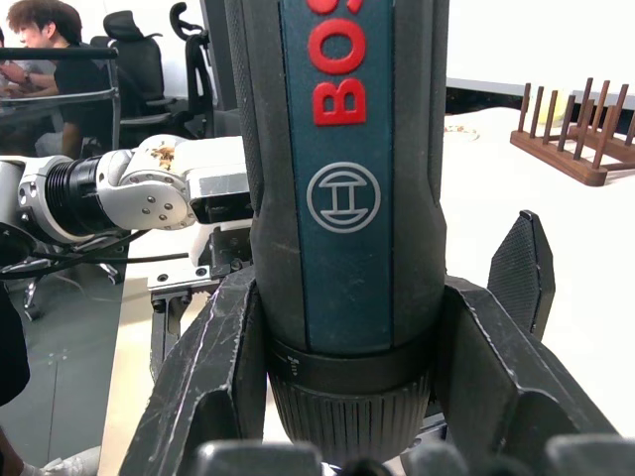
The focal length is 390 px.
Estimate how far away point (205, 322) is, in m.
0.067
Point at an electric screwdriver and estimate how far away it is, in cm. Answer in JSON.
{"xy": [340, 78], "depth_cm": 5.9}
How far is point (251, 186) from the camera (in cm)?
6.8
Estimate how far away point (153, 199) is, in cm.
26.4
